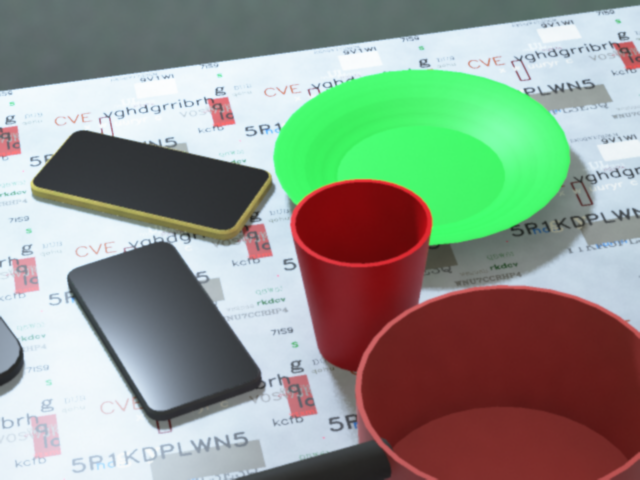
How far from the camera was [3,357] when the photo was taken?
124.6 centimetres

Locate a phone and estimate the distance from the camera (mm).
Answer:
(152, 184), 1384 mm

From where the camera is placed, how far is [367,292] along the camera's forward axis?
3.891ft

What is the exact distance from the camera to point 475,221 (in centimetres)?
134.0

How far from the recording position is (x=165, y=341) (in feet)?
4.119

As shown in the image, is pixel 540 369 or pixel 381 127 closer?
pixel 540 369

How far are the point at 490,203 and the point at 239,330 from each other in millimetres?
206

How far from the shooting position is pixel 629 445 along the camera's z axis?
3.806ft

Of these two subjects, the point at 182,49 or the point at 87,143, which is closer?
the point at 87,143

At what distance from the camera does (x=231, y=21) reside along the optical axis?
5.751 ft

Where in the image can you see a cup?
(359, 237)

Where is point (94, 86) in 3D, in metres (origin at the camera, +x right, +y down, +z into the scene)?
(-0.168, -0.115, 1.495)

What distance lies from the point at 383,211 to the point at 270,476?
26.7cm

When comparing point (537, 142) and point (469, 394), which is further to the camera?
point (537, 142)

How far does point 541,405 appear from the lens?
1.199 meters

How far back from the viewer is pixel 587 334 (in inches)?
45.27

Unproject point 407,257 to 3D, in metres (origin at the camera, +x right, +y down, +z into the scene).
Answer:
(0.051, 0.010, 1.178)

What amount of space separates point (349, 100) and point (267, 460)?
349 millimetres

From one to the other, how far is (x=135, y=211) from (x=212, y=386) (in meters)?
0.187
